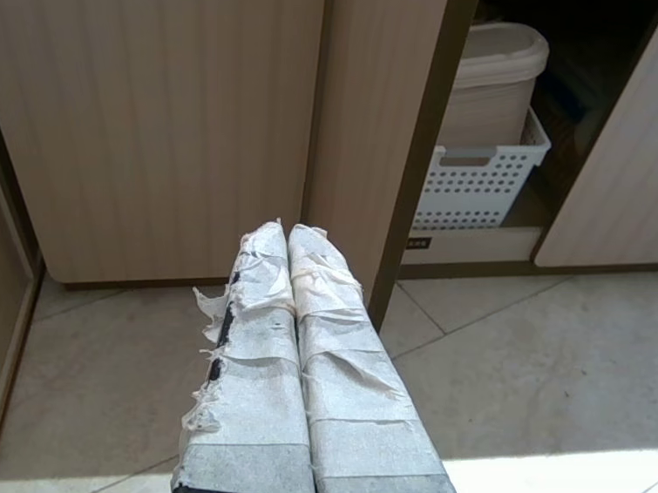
What depth would a depth sensor at the camera report for pixel x=451, y=152? Tell me briefly.
Answer:
The camera is 90.2 cm from pixel x=451, y=152.
please estimate depth for pixel x=460, y=157
Tell me briefly.
Answer:
Estimated at 91.6 cm.
From this vantage point, how far off is pixel x=70, y=444? Tell me briefly.
Answer:
I'd estimate 73.6 cm.
does pixel x=598, y=420 sit closer to the lens than pixel x=37, y=85 does
(Y/N)
Answer:
N
Please report the distance between the lens and pixel x=620, y=270. Tell me briefly.
Answer:
The camera is 115.2 cm from pixel x=620, y=270.
Camera-to-pixel x=161, y=57 range? Tell me briefly.
Answer:
It's roughly 67.8 cm from the lens.
Could you work out the distance between pixel x=161, y=57 and pixel x=37, y=85? Tell me briefly.
Answer:
~16.2 cm
